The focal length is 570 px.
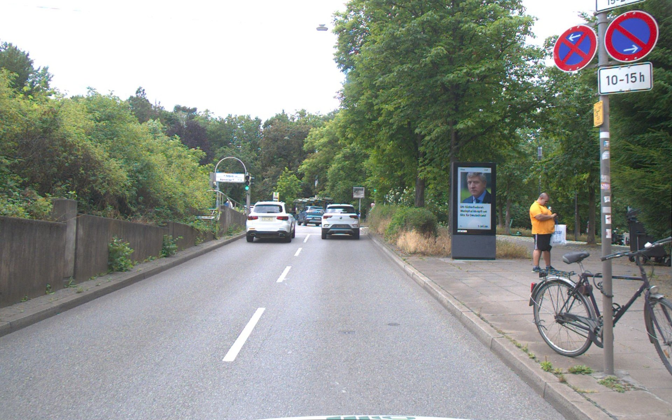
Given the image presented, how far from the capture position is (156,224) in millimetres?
14744

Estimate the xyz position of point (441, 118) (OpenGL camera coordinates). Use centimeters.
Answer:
(302, 256, -1713)

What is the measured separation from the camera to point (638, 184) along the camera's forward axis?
918 centimetres

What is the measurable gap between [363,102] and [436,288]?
14.6 metres

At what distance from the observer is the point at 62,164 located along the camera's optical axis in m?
10.9

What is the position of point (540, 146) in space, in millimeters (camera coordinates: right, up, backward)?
(12688, 3650, -35983)

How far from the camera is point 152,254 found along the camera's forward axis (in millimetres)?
13926

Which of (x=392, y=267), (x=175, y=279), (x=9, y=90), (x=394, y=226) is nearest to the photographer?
(x=9, y=90)

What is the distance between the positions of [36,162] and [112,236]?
195 cm

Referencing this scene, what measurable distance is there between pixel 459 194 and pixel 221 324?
9671 millimetres

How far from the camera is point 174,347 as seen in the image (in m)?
6.31

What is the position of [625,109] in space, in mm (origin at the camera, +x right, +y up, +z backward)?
(4536, 1478, -9011)

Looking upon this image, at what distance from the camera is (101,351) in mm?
6047

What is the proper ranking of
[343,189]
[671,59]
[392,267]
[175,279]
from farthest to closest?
[343,189] > [392,267] > [175,279] > [671,59]

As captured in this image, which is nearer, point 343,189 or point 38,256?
point 38,256

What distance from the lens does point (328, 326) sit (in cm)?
742

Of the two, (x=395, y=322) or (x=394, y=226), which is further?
(x=394, y=226)

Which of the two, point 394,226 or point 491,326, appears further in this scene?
point 394,226

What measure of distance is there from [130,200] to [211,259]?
361 cm

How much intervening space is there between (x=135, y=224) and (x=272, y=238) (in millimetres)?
10263

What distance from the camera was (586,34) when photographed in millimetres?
5105

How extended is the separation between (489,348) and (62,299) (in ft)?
20.4

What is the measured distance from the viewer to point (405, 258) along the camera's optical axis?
15545 mm
